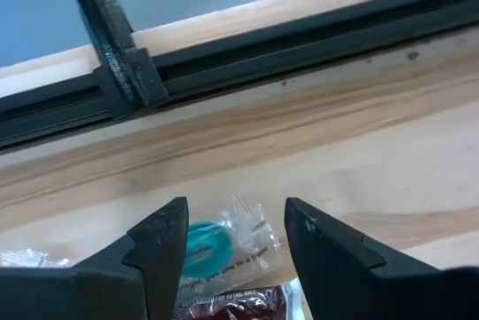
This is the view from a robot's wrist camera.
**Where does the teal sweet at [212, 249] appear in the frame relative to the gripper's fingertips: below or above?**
below

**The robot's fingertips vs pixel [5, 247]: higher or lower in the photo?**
higher

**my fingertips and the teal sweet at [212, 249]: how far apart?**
roughly 31 millimetres

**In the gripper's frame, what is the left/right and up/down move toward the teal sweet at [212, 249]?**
left: 11 millimetres and down: 26 millimetres

